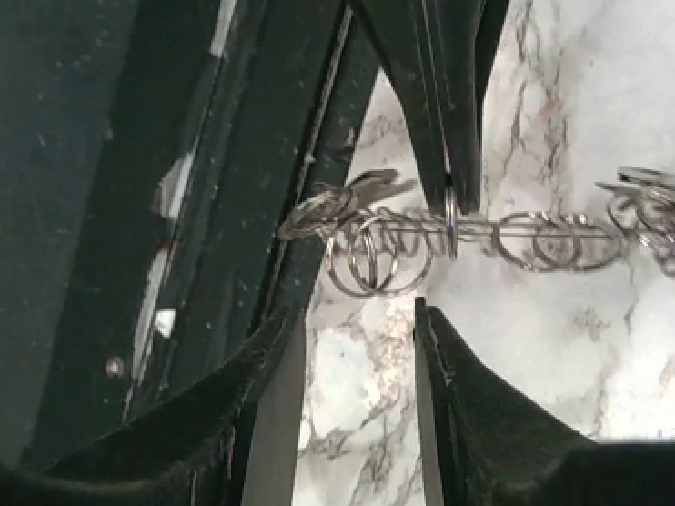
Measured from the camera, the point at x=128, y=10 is 42 cm away.
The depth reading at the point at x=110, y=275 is 43 cm.
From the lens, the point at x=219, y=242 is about 41 cm away.
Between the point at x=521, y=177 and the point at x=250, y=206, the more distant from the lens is the point at x=250, y=206.
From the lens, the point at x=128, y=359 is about 43 cm away.
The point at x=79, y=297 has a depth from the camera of 44 cm.
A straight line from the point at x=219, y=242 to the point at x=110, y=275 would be 7 cm long.
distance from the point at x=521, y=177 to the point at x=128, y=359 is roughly 25 cm
